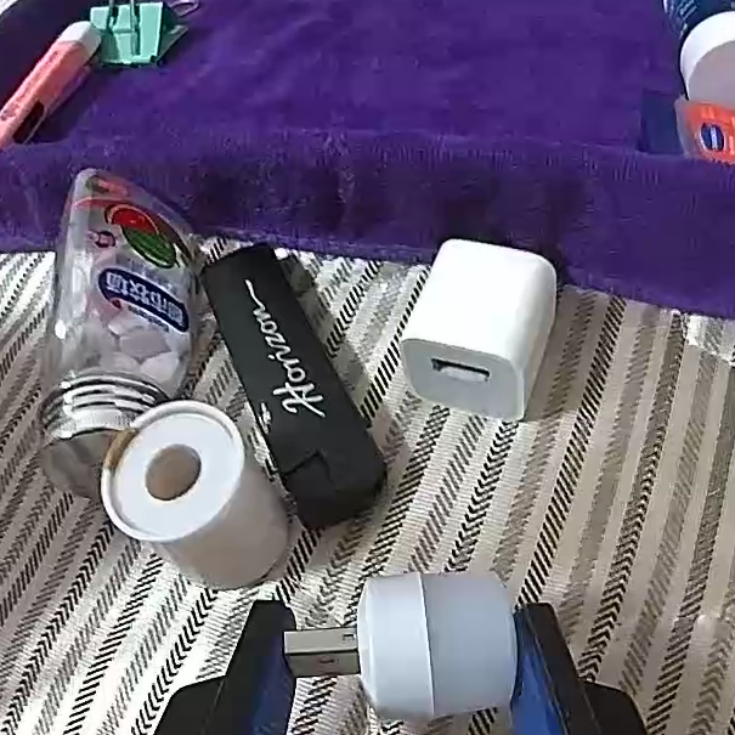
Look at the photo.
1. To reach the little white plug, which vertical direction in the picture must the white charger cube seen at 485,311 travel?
down
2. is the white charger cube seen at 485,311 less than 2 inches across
yes
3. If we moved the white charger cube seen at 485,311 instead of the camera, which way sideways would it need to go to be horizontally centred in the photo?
left
